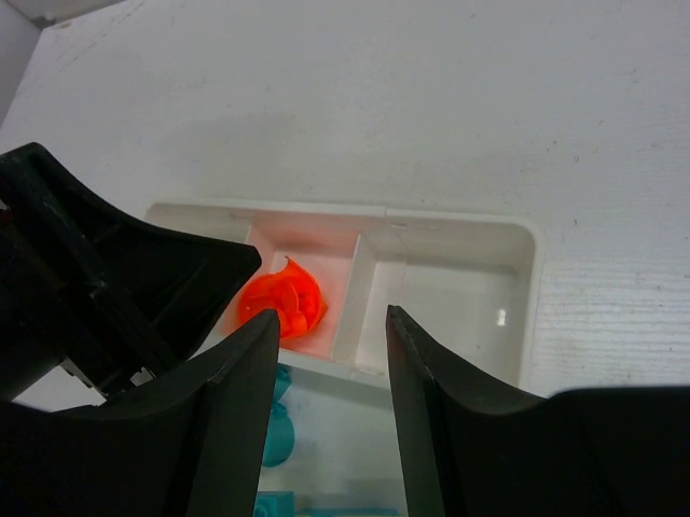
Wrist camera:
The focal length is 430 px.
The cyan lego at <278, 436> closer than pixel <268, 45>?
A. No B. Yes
B.
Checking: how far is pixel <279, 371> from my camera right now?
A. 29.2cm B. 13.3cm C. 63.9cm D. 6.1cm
A.
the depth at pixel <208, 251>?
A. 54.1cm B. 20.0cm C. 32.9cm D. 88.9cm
B.
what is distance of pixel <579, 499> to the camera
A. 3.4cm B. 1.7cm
A.
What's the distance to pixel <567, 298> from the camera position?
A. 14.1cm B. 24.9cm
B.
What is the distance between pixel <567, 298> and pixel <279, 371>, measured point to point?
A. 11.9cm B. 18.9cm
B.
